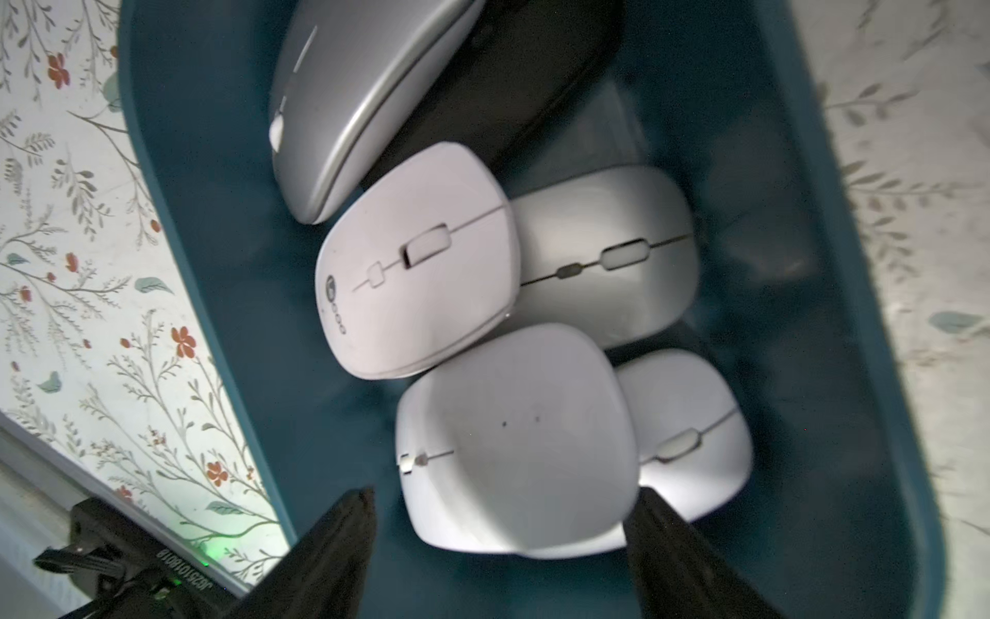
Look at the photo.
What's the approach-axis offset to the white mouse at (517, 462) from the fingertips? 1.0 cm
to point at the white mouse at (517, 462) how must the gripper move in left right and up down Right: 0.7 cm, up: 0.4 cm
